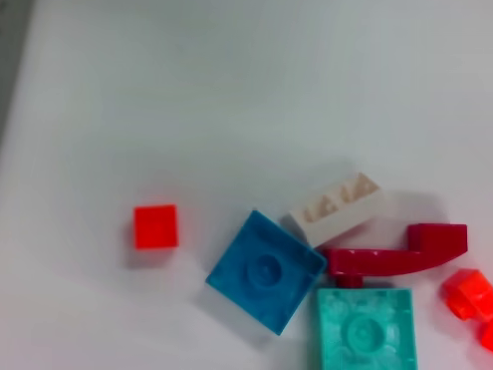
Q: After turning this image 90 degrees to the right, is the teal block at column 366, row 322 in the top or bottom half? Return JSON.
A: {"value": "bottom"}
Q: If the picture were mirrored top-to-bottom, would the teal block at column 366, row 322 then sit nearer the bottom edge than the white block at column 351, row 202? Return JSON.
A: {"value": "no"}
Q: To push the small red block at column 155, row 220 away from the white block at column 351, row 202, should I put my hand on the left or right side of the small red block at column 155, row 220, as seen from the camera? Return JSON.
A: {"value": "right"}
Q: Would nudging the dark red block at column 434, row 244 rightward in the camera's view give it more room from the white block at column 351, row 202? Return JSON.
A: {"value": "yes"}
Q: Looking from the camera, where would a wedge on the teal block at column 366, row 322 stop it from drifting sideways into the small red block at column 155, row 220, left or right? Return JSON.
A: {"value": "left"}
